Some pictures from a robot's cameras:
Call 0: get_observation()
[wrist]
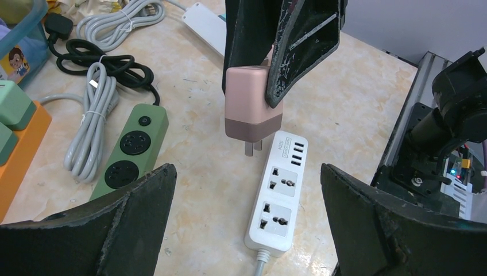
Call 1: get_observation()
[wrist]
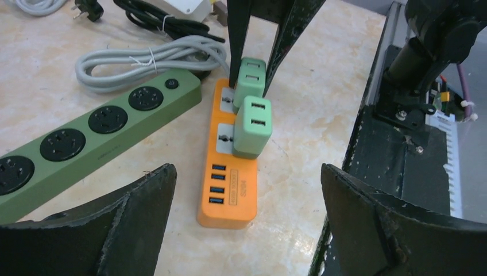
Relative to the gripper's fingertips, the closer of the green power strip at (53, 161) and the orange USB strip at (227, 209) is the orange USB strip.
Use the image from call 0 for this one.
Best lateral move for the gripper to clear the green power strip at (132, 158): right.
